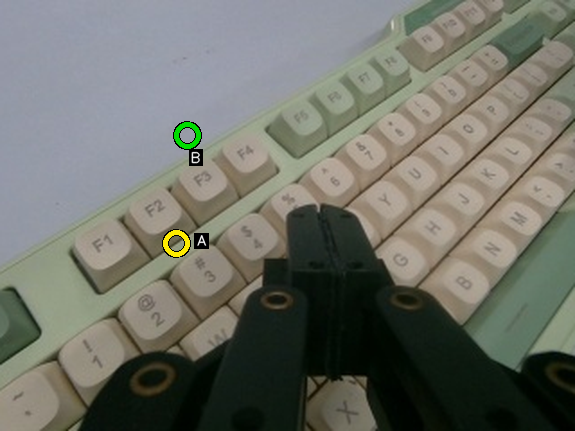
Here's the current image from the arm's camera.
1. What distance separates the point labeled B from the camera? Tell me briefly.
7.7 in.
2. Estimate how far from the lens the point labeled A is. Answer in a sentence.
I'd say 5.2 in.
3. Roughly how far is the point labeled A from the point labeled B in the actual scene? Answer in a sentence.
They're about 3.3 in apart.
